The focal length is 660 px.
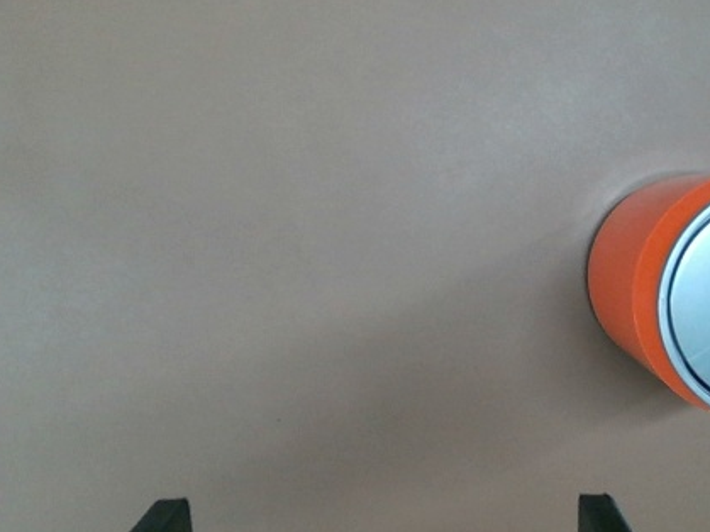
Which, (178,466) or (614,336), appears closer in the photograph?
(614,336)

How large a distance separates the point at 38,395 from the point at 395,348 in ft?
1.245

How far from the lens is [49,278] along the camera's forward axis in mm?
704

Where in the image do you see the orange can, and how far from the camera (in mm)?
[637, 290], 447 mm

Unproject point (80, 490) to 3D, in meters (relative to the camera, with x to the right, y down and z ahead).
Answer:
(-0.287, 0.237, 0.723)

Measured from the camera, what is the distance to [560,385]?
2.047ft

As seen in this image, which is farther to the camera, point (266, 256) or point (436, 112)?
point (266, 256)

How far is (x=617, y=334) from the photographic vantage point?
541mm

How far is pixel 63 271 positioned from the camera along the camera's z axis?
701 mm

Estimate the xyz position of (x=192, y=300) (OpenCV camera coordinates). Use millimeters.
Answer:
(-161, 35, 680)

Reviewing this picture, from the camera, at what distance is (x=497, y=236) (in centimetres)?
62.0

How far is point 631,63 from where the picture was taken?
0.581m

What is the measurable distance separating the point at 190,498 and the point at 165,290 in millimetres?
219

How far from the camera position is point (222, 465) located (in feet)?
2.273

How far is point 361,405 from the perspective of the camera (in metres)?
0.661

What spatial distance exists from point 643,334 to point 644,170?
0.686 feet

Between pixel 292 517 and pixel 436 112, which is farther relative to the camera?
pixel 292 517

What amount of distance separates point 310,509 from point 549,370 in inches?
11.15
